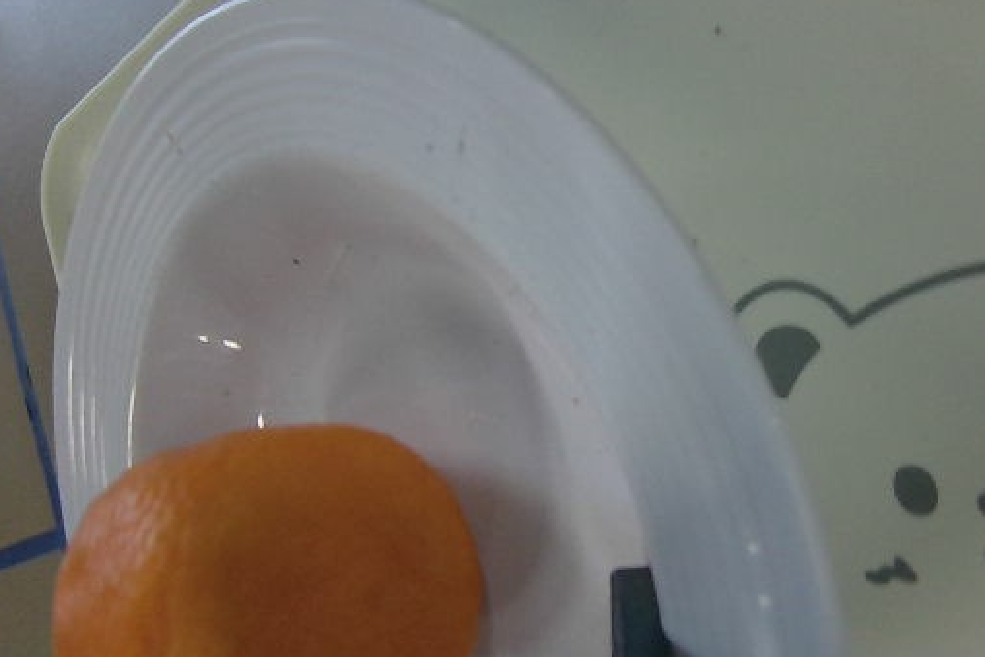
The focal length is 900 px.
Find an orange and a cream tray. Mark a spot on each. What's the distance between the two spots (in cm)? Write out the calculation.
Orange: pixel (272, 591), depth ≈ 14.5 cm
Cream tray: pixel (914, 90), depth ≈ 18.3 cm
Gap in the image plane ≈ 14.6 cm
Depth gap = 18.3 - 14.5 = 3.8 cm
Straight-line distance = √(gap in the image plane² + depth gap²) = √(14.6² + 3.8²) = 15.1 cm
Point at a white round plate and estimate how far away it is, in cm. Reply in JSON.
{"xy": [469, 166], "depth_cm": 13.3}
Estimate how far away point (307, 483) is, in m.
0.16
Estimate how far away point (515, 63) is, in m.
0.12
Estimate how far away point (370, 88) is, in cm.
14.3
